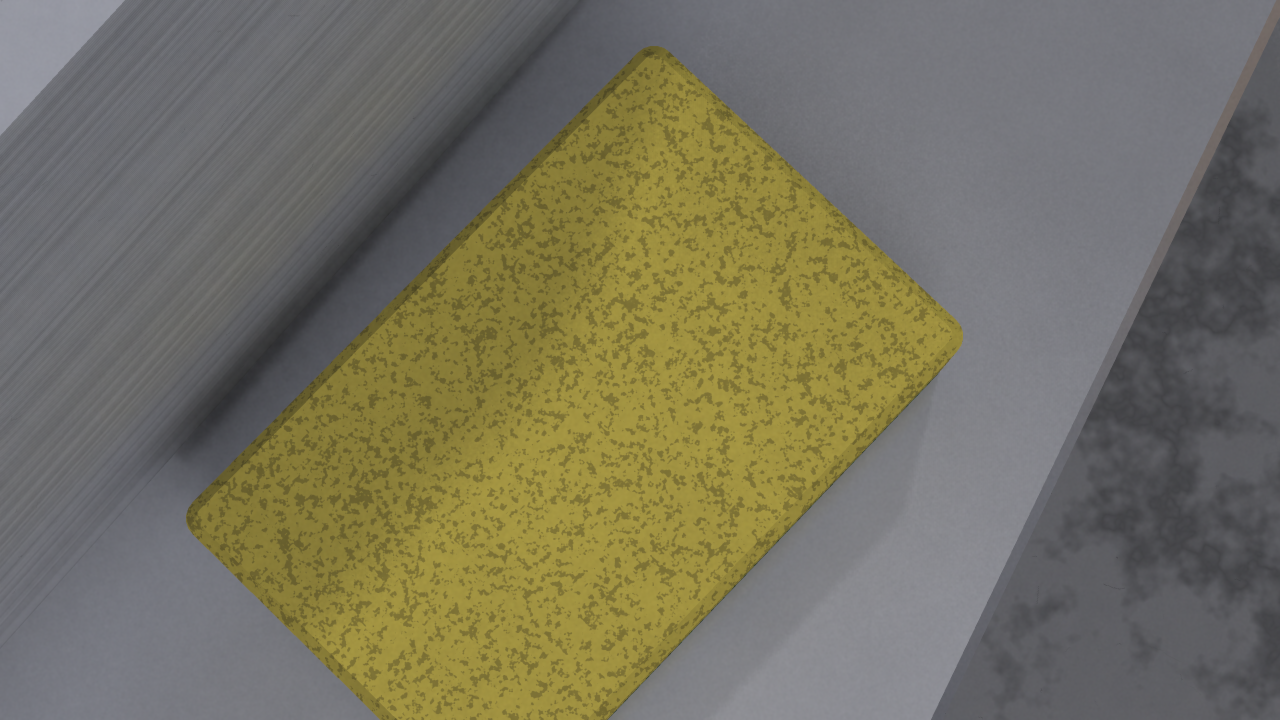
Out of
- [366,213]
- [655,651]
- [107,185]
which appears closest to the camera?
[107,185]

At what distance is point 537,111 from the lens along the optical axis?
0.43 meters

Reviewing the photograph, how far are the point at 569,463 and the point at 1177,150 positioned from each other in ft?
0.41

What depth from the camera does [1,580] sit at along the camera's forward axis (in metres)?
0.39

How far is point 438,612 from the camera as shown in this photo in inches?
15.35

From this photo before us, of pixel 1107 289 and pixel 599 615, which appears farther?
pixel 1107 289

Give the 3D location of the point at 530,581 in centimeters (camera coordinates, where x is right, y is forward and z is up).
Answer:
(-1.7, 39.0, -3.5)

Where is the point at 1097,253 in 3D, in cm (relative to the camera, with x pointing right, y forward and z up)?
(7.9, 43.0, 1.8)

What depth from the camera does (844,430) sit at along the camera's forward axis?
39.4cm

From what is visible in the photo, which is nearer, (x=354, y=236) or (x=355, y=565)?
(x=355, y=565)

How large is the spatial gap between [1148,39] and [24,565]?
0.692 ft

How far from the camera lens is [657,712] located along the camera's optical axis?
41.9cm

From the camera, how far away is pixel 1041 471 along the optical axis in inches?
16.72

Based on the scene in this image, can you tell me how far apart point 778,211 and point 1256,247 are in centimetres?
73.8

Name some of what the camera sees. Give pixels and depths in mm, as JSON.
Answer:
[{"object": "sponge", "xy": [578, 418], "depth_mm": 394}]

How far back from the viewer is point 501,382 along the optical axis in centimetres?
39.5

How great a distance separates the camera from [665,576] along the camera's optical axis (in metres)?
0.39

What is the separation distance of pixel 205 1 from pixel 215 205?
64 mm
